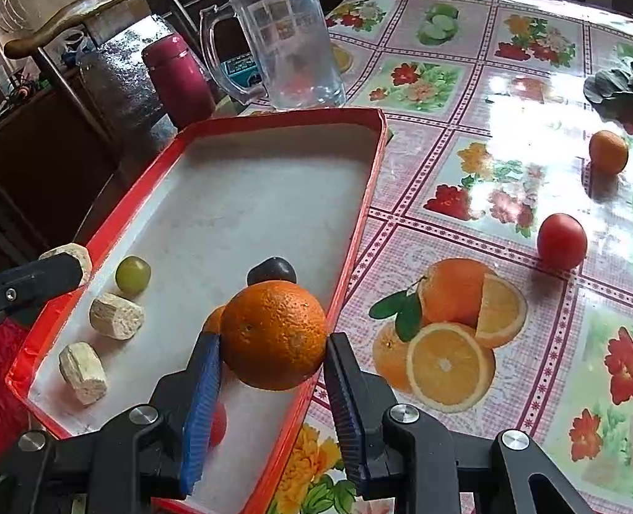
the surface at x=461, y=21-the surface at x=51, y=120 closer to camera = the surface at x=461, y=21
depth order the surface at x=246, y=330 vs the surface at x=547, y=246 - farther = the surface at x=547, y=246
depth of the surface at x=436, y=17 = 15.6 inches
